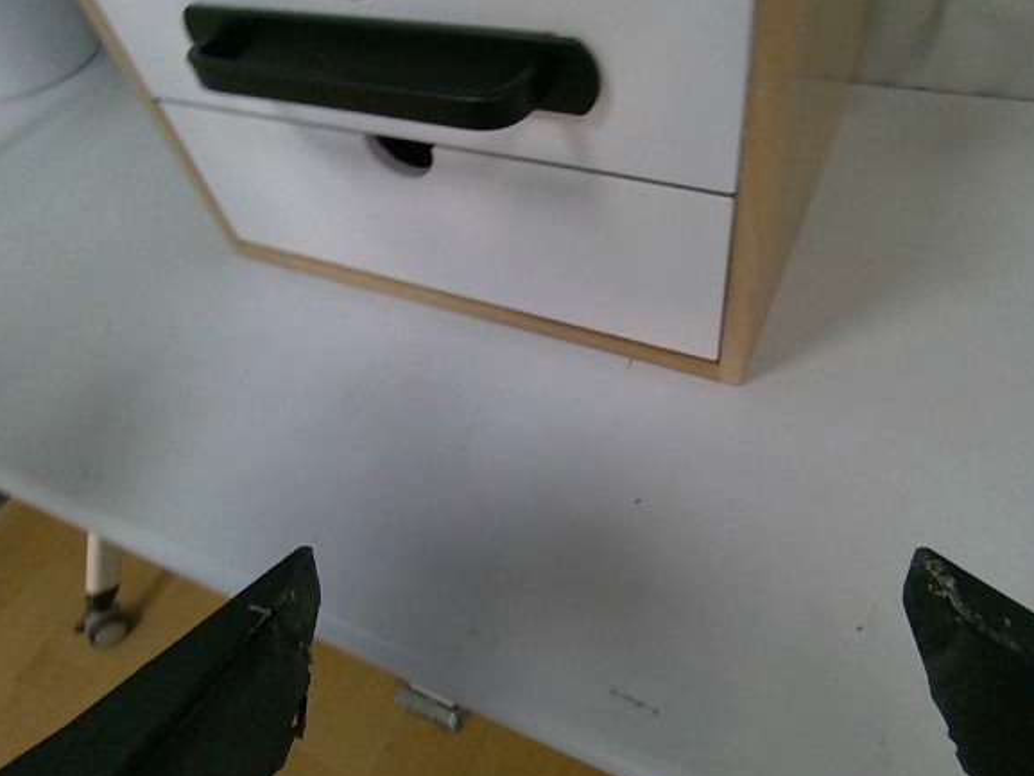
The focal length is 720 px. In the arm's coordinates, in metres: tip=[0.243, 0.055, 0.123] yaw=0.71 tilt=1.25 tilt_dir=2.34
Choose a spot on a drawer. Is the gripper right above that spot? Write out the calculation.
Drawer: at (665, 56)
Where the gripper would land: below the image
Gap right in the image ≈ 0.029 m
Gap up in the image ≈ 0.194 m
Image right, in the arm's axes = (cos(yaw), sin(yaw)) = (cos(0.71), sin(0.71)) = (0.758, 0.652)
Image up, in the arm's axes = (-sin(yaw), cos(yaw)) = (-0.652, 0.758)
Move = gap right × image right + gap up × image up = 0.029 × (0.758, 0.652) + 0.194 × (-0.652, 0.758) = (-0.105, 0.166) m
Goal = tip + move = (0.243, 0.055) + (-0.105, 0.166) = (0.138, 0.221) m
Distance to move = √((-0.105)² + 0.166²) = 0.196 m
Lined up (within 0.02 m)? 0.196 ≥ 0.02, so no
